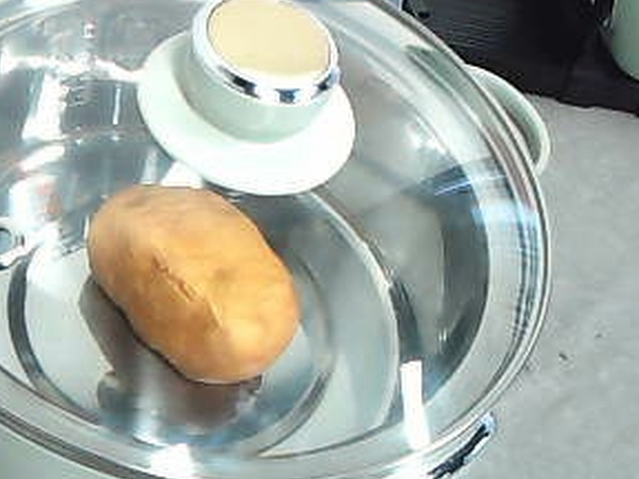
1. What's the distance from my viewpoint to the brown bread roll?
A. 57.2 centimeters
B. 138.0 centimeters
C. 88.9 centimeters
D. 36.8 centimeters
D. 36.8 centimeters
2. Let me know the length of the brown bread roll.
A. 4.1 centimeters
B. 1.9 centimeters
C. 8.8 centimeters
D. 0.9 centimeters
C. 8.8 centimeters
